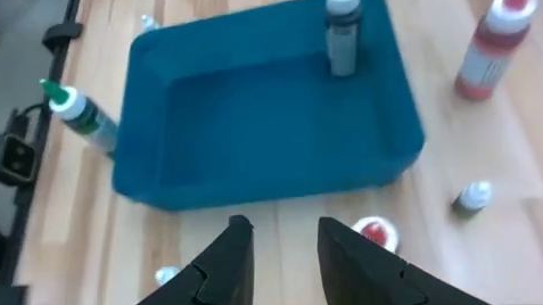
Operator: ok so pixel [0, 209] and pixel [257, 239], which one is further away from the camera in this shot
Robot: When pixel [0, 209] and pixel [257, 239] are compared by camera distance, the farther is pixel [0, 209].
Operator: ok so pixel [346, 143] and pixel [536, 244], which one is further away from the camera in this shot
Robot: When pixel [346, 143] and pixel [536, 244] are compared by camera distance, the farther is pixel [346, 143].
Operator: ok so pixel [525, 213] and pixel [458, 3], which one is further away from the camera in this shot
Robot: When pixel [525, 213] and pixel [458, 3] are compared by camera distance, the farther is pixel [458, 3].
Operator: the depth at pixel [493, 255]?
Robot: Pixel [493, 255] is at a depth of 0.291 m.
